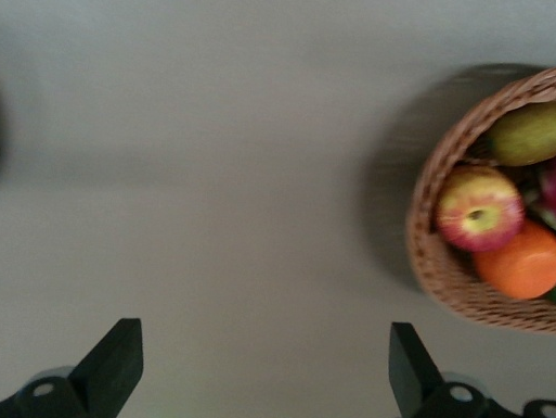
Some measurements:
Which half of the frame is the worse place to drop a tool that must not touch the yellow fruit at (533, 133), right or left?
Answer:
Right.
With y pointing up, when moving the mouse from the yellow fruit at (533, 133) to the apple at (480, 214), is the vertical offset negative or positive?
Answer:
Negative.
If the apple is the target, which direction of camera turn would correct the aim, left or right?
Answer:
Right.
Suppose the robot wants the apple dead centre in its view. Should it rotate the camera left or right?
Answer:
Right.
